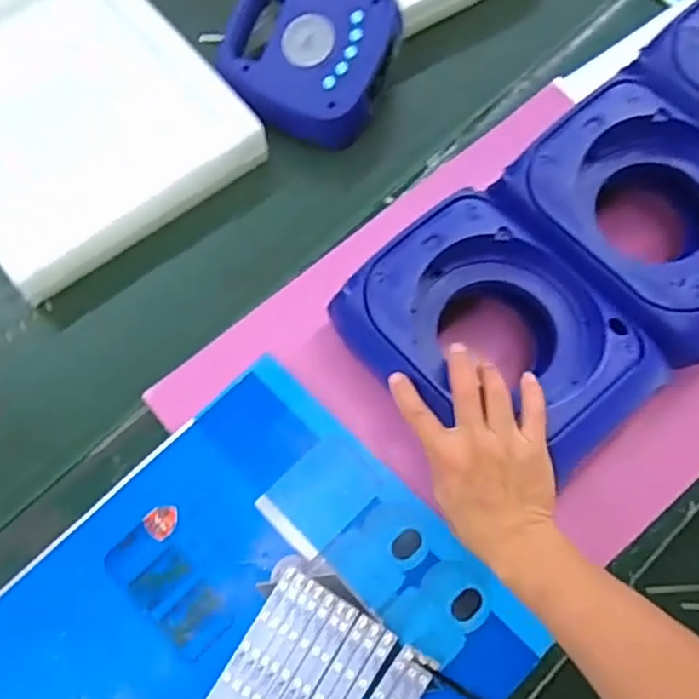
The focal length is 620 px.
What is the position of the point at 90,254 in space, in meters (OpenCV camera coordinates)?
(-0.244, -0.089, 0.575)

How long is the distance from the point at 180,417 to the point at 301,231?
8.66 inches

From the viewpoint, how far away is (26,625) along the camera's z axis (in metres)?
0.47

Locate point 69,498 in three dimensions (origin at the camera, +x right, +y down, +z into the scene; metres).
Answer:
(-0.242, 0.128, 0.509)

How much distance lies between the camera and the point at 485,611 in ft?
1.65

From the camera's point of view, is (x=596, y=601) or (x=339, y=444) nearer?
(x=596, y=601)

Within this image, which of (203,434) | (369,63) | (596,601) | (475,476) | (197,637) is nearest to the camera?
(596,601)

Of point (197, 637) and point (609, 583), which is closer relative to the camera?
point (609, 583)

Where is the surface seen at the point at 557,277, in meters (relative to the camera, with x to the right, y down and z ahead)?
(0.162, -0.055, 0.519)

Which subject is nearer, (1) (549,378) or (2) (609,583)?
(2) (609,583)

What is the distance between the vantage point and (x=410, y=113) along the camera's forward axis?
67.5 cm

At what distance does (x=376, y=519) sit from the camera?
0.53 meters

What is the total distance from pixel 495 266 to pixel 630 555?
0.26 metres

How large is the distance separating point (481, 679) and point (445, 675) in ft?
0.09

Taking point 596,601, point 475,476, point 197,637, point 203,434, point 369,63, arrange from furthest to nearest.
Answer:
point 369,63, point 203,434, point 197,637, point 475,476, point 596,601

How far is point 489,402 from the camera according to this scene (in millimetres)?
456

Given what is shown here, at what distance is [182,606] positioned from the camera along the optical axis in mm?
492

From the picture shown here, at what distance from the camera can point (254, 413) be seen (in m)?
0.55

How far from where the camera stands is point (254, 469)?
21.19 inches

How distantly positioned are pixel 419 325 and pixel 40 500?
354mm

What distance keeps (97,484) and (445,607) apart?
311 mm

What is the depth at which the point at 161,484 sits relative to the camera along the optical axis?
1.719 feet

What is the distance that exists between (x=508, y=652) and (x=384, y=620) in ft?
0.33
